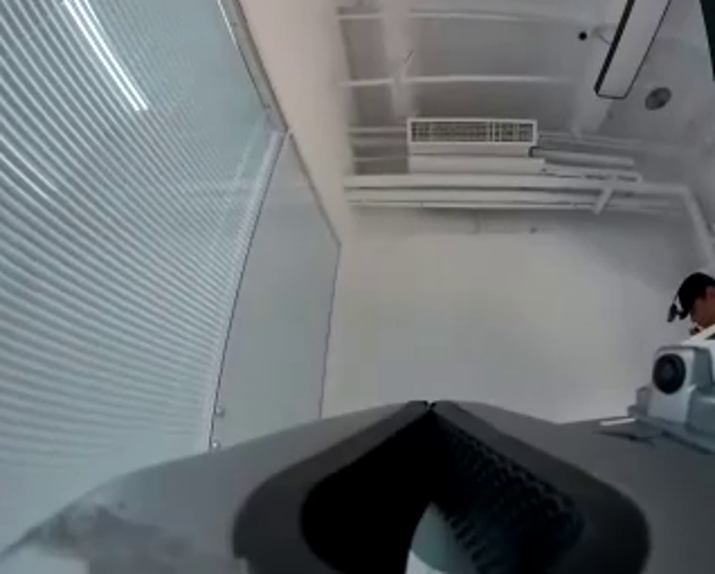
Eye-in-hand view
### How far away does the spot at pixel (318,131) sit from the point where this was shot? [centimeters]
157.9 centimeters from the camera.

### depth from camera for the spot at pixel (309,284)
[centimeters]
The depth is 180.2 centimeters.

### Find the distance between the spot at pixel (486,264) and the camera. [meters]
It's about 2.336 meters away.

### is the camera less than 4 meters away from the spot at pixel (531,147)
Yes.

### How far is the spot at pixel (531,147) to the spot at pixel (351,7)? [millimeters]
approx 1299 millimeters

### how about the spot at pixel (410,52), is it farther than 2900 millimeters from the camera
No.

